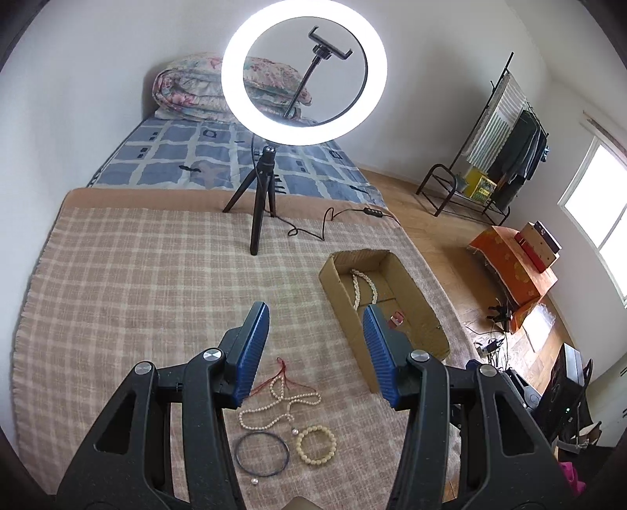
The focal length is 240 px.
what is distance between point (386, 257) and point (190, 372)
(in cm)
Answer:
50.4
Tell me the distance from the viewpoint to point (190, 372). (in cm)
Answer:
6.6
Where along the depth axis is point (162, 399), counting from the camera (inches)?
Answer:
2.4
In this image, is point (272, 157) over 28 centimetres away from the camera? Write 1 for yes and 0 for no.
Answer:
1
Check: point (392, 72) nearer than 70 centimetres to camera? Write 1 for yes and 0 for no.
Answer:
0
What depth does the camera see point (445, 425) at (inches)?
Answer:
1.7
